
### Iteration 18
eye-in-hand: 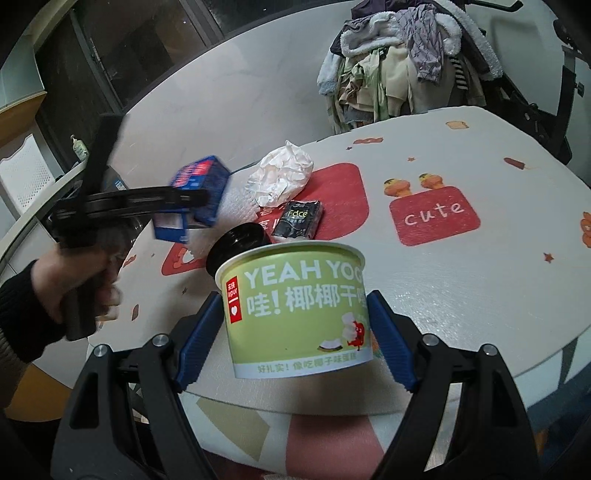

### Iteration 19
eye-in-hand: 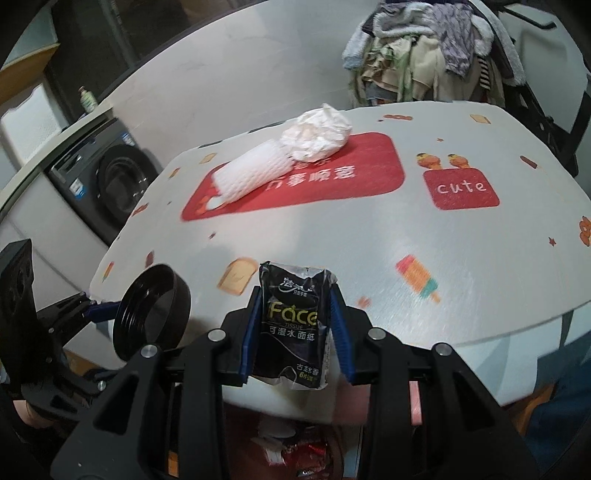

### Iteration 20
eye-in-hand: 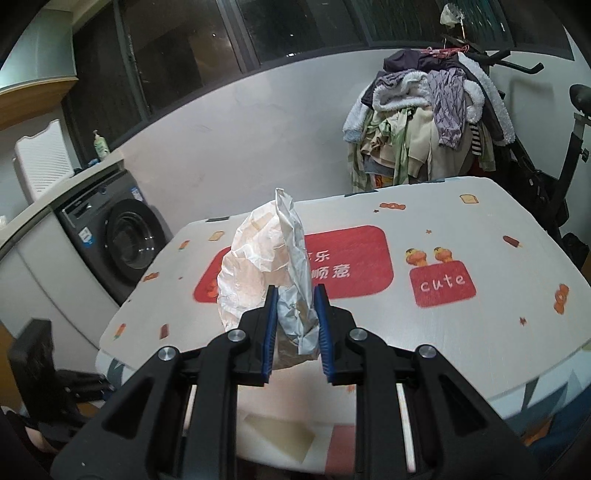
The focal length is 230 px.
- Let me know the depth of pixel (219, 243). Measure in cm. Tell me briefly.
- 57.5 centimeters or so.
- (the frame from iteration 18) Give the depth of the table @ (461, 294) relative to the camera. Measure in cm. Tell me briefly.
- Close to 14.3 centimeters.
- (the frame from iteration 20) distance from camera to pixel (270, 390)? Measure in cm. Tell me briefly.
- Depth: 22.7 centimeters.
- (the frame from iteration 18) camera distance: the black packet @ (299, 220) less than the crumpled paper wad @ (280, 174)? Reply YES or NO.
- YES
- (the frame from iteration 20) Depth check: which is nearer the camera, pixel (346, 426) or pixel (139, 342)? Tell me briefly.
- Pixel (346, 426) is closer.
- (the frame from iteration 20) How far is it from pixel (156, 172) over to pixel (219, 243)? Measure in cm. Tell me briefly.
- 95.8 centimeters or so.
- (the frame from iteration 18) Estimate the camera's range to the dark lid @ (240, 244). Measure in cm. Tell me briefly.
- That's 31.4 centimeters.
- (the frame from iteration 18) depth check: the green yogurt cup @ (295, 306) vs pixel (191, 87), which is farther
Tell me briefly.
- The more distant is pixel (191, 87).
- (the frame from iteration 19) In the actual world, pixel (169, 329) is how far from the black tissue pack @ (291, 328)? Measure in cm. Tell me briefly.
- Around 8.9 centimeters.
